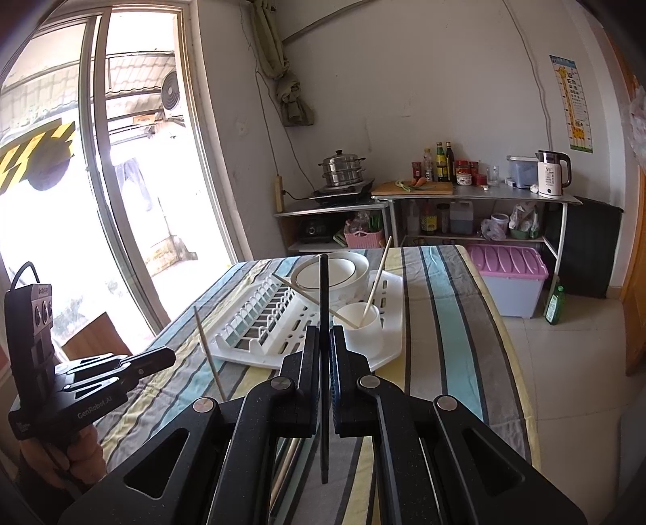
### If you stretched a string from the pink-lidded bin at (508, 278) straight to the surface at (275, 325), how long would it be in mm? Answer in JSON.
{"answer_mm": 1190}

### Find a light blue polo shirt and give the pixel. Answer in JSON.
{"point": null}

